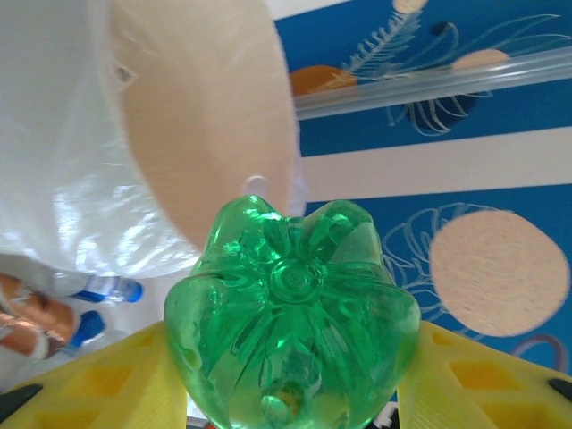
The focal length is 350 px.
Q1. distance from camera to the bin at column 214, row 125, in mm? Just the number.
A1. 396

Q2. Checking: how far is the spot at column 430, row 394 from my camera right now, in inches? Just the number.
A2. 2.4

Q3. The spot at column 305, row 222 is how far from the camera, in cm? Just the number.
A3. 9.1

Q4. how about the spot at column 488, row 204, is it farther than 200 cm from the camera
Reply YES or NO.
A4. NO.

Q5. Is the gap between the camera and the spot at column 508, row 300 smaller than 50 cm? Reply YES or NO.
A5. NO.

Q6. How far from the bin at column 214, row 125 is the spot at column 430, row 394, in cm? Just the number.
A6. 37.4

